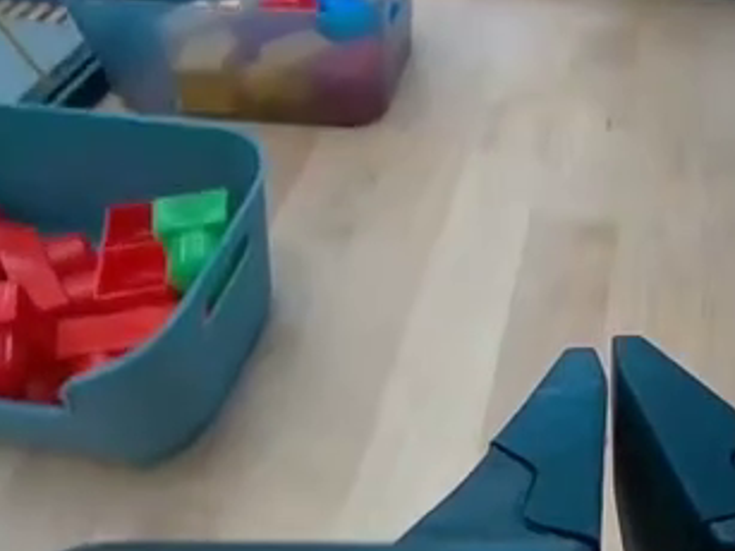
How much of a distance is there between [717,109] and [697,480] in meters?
0.460

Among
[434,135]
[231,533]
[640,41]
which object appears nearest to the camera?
[231,533]

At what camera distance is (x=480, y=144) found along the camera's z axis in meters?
0.461

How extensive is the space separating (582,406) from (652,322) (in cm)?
29.6

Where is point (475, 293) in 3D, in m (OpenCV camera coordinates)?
(0.054, 0.009, 0.382)

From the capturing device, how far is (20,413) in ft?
1.032

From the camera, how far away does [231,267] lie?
1.101ft

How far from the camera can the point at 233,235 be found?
328 mm

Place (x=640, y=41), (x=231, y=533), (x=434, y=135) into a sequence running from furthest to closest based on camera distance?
(x=640, y=41) → (x=434, y=135) → (x=231, y=533)

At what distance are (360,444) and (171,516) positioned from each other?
7.7 cm

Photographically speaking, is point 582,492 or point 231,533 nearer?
point 582,492

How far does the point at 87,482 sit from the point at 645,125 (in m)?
0.351

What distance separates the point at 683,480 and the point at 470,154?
0.404 metres

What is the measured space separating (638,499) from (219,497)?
10.63 inches

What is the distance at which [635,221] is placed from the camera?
402 mm

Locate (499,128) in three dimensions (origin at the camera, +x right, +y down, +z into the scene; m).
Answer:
(0.082, -0.091, 0.470)

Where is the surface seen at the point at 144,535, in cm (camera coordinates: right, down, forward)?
(-8.3, 10.0, 32.0)

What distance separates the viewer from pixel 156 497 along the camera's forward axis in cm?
33.1

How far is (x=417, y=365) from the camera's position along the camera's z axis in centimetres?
35.8

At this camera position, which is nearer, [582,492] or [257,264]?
[582,492]

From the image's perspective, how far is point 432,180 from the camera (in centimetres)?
44.3

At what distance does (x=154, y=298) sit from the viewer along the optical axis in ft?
1.158

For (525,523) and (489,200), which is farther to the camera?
(489,200)
